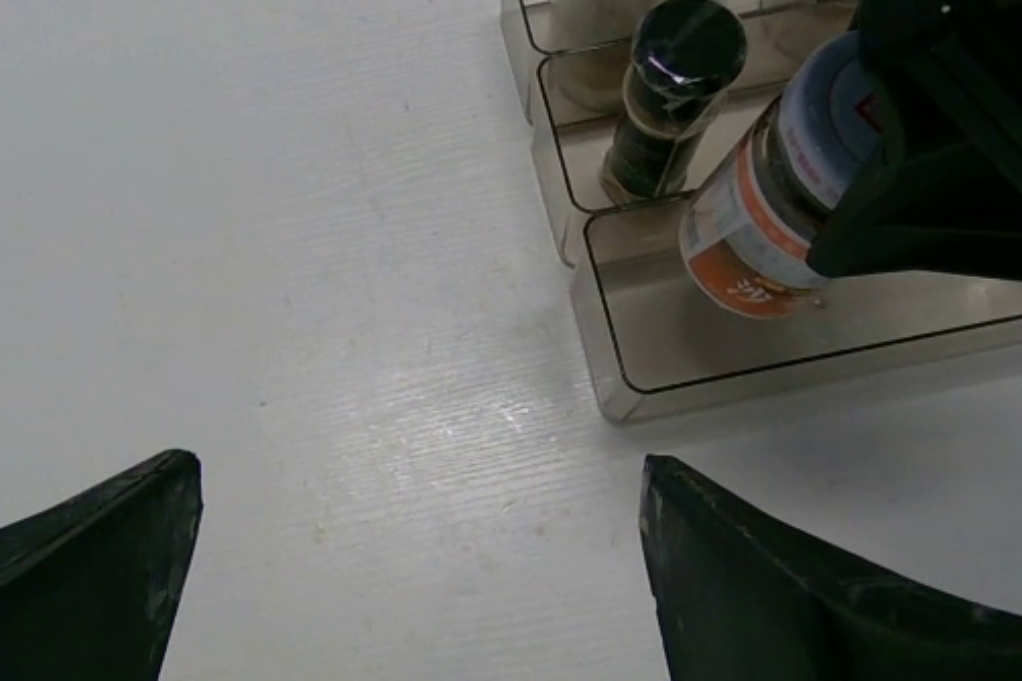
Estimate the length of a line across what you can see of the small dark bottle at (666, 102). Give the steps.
Physical size: about 3.5 cm
Opposite edges: (624, 92), (713, 113)
Apparent size = sqrt((713 - 624)^2 + (113 - 92)^2) = 91 px
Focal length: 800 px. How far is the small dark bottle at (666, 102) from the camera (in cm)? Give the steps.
Distance = focal length * physical size / apparent size = 800 * 3.5 / 91 = 30.8 cm
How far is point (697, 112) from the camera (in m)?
0.304
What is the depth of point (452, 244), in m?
0.392
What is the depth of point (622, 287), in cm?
38.2
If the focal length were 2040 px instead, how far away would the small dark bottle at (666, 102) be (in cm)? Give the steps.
Distance = focal length * physical size / apparent size = 2040 * 3.5 / 91 = 78.5 cm
